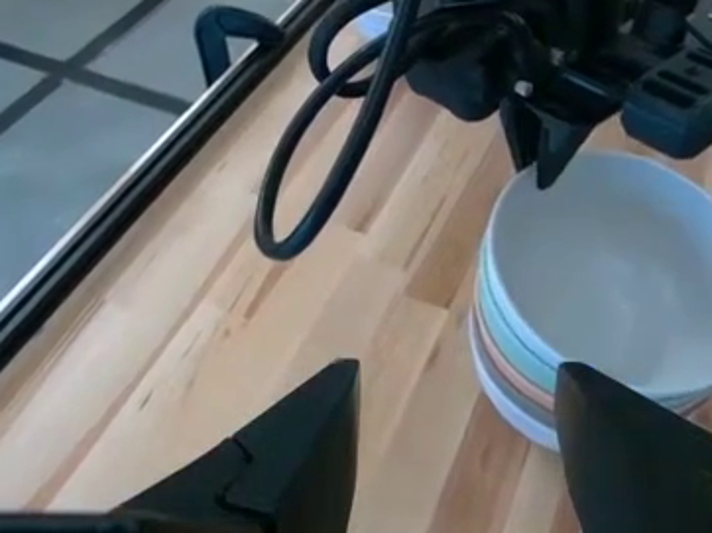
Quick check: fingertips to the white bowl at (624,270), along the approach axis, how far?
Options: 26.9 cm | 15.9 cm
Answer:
26.9 cm
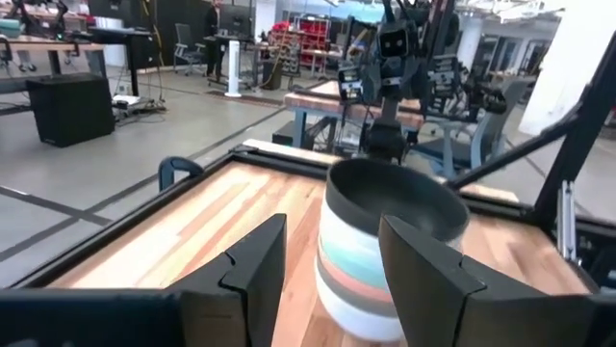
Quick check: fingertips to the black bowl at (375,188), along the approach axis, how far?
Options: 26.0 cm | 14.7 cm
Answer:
26.0 cm
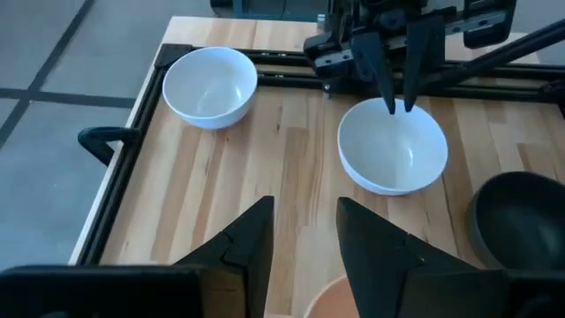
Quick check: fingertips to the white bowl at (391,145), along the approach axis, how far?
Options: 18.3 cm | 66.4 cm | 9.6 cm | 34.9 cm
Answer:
34.9 cm
